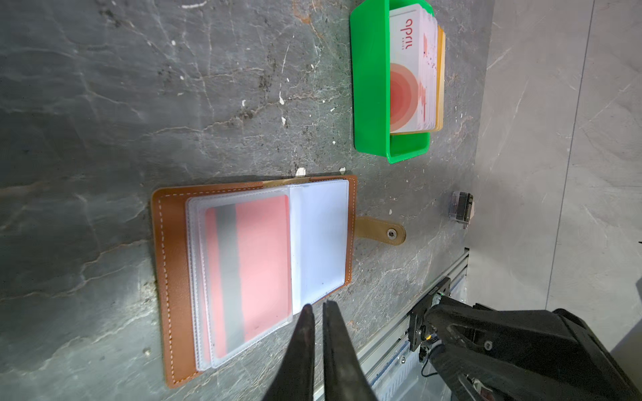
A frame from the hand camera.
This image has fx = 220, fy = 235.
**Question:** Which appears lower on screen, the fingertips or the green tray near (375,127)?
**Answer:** the fingertips

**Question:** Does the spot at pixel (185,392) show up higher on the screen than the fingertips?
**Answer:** no

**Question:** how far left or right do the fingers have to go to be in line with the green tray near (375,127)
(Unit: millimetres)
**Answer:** right by 50 mm

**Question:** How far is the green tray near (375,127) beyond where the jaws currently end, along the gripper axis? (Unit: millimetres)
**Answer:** 133 mm

